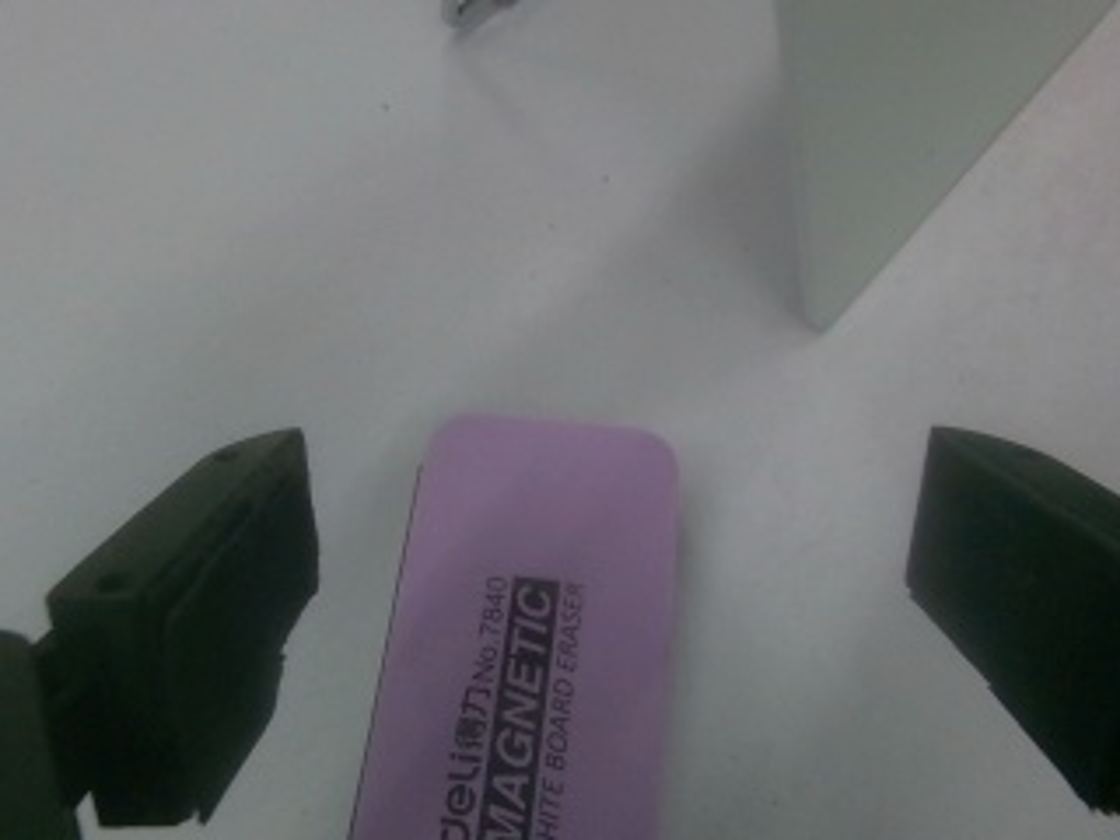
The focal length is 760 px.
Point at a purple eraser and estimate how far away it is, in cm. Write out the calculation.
Position in the image: (519, 708)
Endpoints: (394, 625), (666, 648)
Apparent size = sqrt((666 - 394)**2 + (648 - 625)**2) = 273 px
Real size ~ 5.0 cm
Distance = focal length * real size / apparent size = 760 * 5.0 / 273 = 13.9 cm
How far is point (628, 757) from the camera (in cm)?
13.0
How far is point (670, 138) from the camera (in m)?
0.215
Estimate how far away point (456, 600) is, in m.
0.141
